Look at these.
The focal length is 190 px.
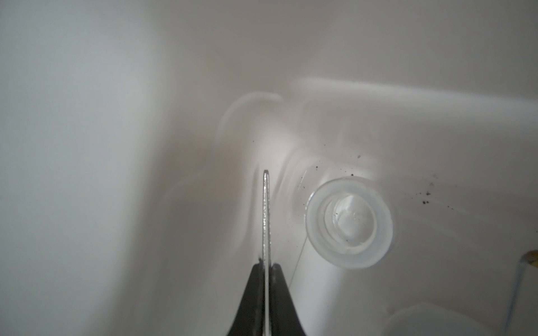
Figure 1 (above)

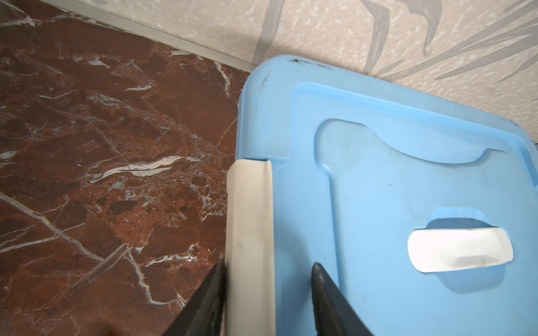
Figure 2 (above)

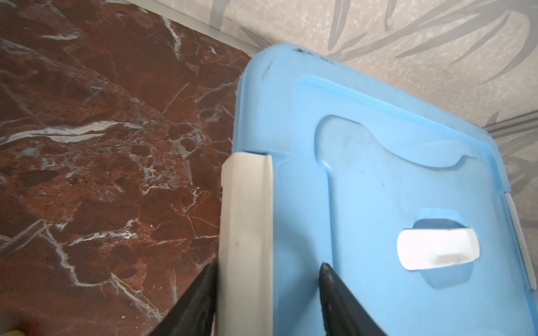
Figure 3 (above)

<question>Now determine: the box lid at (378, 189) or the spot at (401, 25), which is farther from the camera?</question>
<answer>The spot at (401, 25)</answer>
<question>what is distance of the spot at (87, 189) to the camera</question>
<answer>20.1 centimeters</answer>
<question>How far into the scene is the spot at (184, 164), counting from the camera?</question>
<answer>24.7 centimeters</answer>
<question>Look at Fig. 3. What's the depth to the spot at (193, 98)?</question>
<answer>27.1 centimeters</answer>
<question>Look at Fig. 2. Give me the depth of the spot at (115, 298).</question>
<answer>20.1 centimeters</answer>
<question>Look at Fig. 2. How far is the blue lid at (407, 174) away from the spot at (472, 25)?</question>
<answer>31.8 centimeters</answer>
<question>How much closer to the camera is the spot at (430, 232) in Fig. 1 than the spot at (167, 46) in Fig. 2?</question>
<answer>17.0 centimeters</answer>
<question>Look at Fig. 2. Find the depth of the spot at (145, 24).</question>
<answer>31.3 centimeters</answer>
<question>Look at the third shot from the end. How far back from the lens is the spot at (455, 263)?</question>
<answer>11.9 centimeters</answer>
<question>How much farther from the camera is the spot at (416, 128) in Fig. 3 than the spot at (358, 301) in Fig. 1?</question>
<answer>2.6 centimeters</answer>
